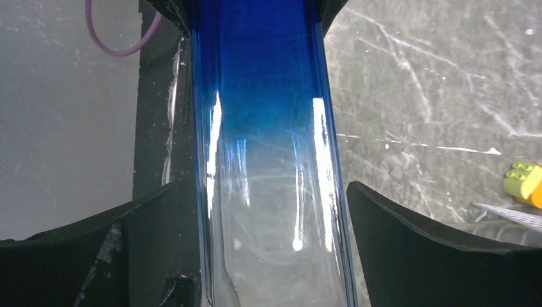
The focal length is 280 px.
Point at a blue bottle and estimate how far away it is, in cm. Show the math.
Location: (277, 259)
Endpoints: (197, 157), (336, 150)
Size in pixels = √((336 - 197)² + (157 - 150)²) = 139 px
Physical size ≈ 6.6 cm
Distance = focal length × physical size / size in pixels = 280 × 6.6 / 139 = 13.3 cm
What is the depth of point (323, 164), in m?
0.130
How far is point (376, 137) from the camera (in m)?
0.413
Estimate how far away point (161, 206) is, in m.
0.119
